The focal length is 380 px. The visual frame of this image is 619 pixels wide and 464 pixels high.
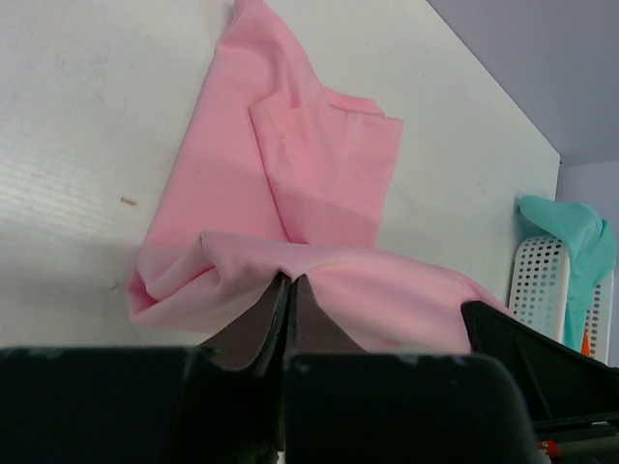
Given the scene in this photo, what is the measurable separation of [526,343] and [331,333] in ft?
0.637

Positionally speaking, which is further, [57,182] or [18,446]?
[57,182]

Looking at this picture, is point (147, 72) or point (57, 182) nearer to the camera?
point (57, 182)

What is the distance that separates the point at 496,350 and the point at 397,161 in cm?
25.2

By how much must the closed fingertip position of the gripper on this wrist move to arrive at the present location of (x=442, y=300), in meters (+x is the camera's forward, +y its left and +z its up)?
(0.089, -0.090, -0.023)

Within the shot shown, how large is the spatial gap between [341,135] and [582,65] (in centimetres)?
37.9

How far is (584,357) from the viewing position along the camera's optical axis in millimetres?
211

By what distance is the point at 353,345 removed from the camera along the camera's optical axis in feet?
0.261

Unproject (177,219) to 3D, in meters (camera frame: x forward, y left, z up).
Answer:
(0.275, 0.094, 0.012)

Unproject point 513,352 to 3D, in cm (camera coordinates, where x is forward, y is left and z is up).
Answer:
(22.7, -12.4, -7.0)

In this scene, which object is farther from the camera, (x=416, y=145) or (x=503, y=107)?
(x=503, y=107)

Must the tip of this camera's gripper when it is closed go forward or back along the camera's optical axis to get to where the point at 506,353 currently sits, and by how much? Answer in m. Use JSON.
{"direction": "forward", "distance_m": 0.079}

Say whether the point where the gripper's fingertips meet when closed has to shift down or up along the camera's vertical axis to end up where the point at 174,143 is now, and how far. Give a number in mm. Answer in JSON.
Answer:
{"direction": "up", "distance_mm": 85}

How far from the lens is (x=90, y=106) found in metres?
0.242

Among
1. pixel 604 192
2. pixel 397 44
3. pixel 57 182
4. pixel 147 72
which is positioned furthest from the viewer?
pixel 604 192

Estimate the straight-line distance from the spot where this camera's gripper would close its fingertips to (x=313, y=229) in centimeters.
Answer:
19.6

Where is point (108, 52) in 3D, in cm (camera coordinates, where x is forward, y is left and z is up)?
(24.8, 13.1, 12.1)

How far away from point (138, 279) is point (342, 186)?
20.7 cm

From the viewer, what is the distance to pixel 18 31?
219 millimetres

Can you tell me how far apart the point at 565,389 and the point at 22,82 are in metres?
0.357

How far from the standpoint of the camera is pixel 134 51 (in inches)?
10.15

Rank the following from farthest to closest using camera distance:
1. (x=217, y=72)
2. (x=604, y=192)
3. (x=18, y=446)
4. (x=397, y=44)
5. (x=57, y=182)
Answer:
(x=604, y=192)
(x=397, y=44)
(x=217, y=72)
(x=57, y=182)
(x=18, y=446)

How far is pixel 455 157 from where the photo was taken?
502 millimetres

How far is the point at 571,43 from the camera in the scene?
1.544 feet

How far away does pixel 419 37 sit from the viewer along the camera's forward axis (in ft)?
1.479

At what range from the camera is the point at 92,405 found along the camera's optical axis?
3.0cm

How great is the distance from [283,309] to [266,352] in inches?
1.16
